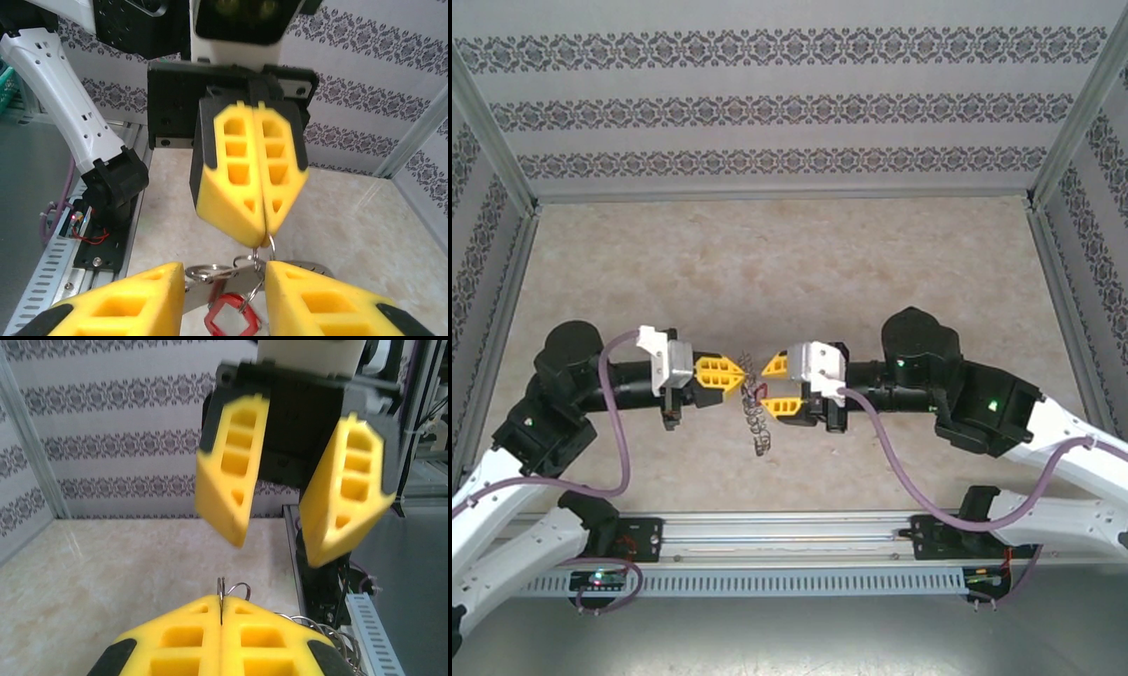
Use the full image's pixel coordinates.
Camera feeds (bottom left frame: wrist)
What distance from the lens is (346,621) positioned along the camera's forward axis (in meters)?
0.46

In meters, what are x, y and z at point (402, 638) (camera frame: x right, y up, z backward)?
(0.289, -0.202, -0.428)

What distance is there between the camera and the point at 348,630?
0.45 m

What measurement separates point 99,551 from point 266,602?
0.44 metres

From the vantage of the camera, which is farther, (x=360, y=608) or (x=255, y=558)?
(x=255, y=558)

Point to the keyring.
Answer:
(221,589)

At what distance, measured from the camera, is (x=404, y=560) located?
1.883 ft

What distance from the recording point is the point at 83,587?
59.0 cm

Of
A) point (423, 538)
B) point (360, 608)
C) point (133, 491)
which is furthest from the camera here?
point (133, 491)

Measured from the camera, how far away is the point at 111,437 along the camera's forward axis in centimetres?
78.0

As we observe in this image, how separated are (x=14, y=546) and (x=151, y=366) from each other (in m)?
0.61

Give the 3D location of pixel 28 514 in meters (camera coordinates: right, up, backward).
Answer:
(-0.569, -0.011, -0.812)

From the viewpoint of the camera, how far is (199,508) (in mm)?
123

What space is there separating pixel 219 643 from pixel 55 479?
97.1cm

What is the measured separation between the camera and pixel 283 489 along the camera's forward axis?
792 millimetres

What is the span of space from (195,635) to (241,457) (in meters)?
0.07

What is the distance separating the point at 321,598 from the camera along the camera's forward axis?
1.635ft

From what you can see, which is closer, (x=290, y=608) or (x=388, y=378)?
(x=388, y=378)
